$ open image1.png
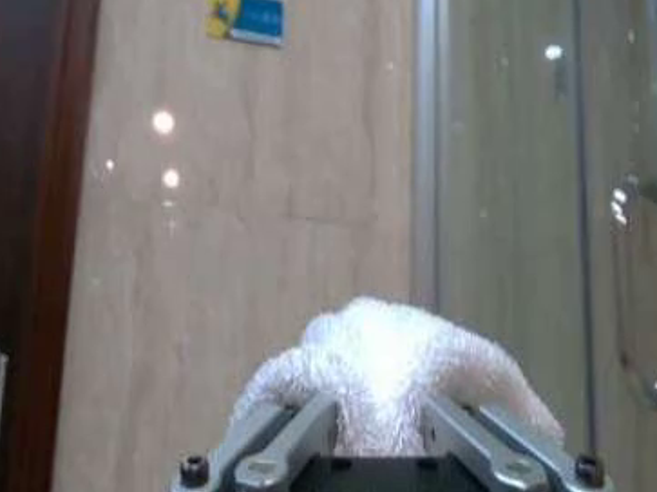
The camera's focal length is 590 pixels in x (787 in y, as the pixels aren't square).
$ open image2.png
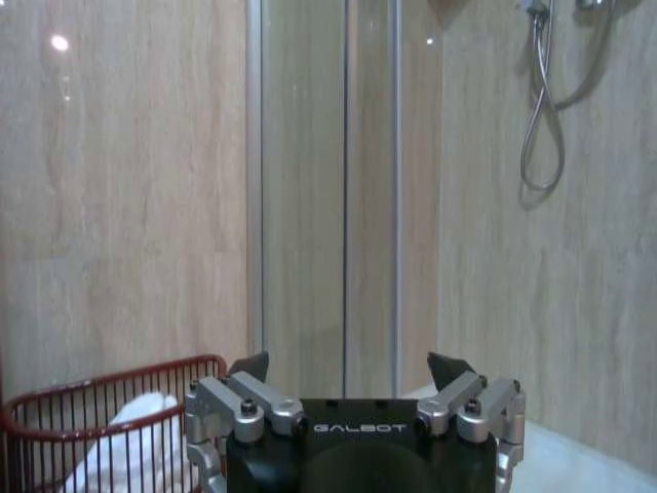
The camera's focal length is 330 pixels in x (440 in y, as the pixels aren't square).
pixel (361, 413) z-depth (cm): 14
